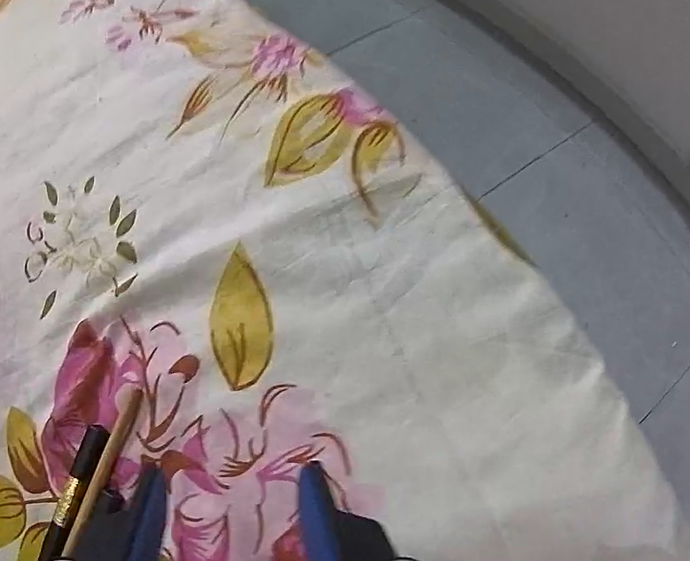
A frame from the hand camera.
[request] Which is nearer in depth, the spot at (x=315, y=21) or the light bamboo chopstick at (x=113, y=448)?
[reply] The light bamboo chopstick at (x=113, y=448)
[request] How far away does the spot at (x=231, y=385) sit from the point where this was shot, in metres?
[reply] 0.166 metres
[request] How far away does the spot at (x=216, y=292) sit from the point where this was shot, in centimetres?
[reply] 17.9 centimetres
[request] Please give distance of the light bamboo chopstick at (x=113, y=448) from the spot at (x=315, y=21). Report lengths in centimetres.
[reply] 70.4 centimetres
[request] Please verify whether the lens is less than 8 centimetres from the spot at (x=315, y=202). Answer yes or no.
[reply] No
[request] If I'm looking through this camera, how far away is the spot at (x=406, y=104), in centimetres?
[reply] 61.1 centimetres
